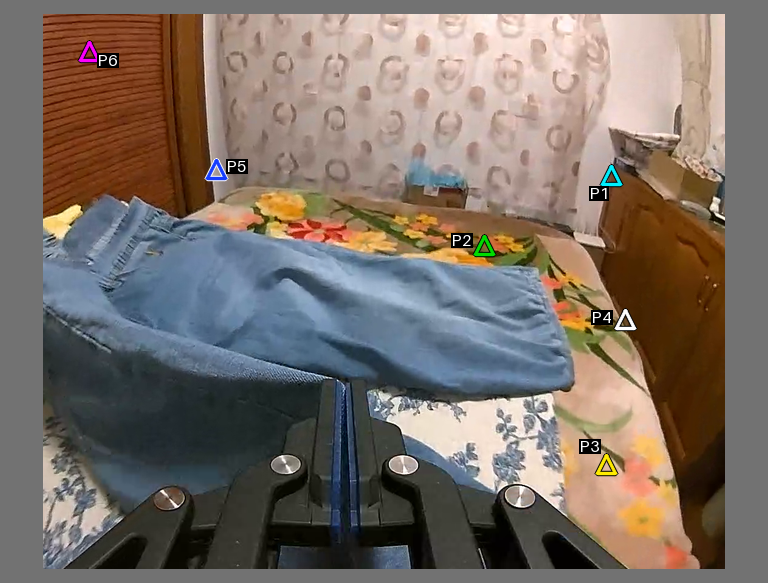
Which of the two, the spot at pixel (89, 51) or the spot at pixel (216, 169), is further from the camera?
spot at pixel (216, 169)
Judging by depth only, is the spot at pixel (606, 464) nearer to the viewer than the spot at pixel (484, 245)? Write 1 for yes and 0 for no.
1
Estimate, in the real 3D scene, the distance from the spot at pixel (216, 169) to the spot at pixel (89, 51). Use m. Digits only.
1.54
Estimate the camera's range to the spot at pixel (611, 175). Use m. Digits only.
1.74
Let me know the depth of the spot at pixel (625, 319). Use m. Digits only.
1.51
